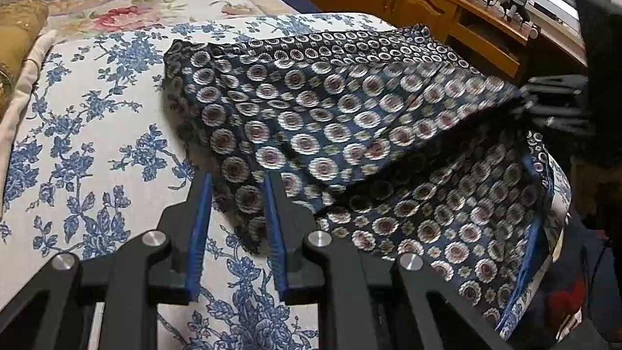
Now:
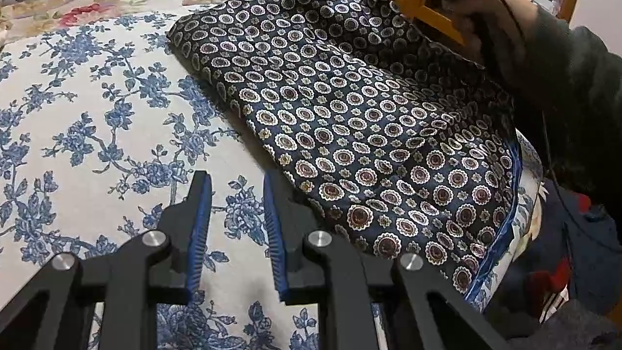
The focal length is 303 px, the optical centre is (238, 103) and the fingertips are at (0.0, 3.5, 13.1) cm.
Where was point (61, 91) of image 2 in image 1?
[124, 100]
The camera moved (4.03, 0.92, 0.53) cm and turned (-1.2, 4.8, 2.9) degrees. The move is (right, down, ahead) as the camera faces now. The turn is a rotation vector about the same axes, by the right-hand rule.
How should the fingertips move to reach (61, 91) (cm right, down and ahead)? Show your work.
In image 1: (124, 100)
Lens distortion: too large to triangulate
Depth by eye ≈ 25.8 cm
Right of the camera ≈ -17.2 cm
Down from the camera ≈ -1.1 cm
From the fingertips = (right, down, depth) − fingertips = (-17.2, -1.1, 25.8) − (0.0, 3.5, 13.1) = (-17.2, -4.6, 12.7) cm
Would closing now pinch that exact spot? no
